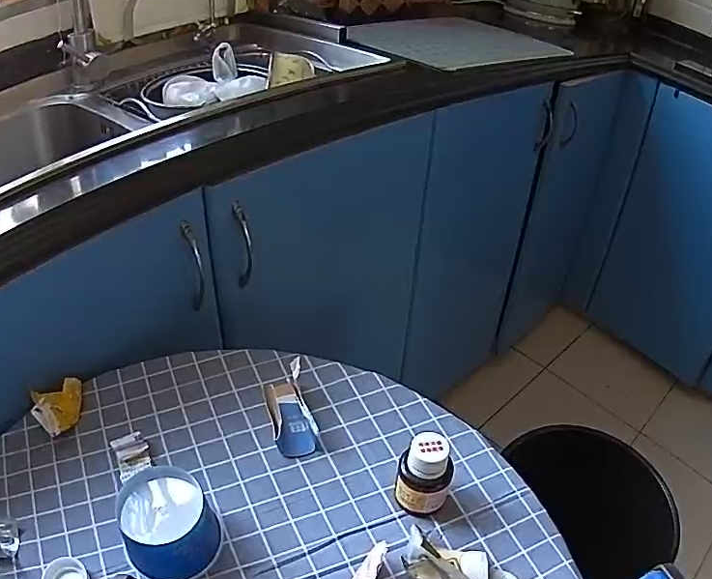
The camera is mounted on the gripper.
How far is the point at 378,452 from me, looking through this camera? 20.2 in
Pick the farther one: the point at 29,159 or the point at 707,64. The point at 707,64
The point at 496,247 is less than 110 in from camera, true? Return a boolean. True
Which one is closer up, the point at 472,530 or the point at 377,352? The point at 472,530
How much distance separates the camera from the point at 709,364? 53.1 in
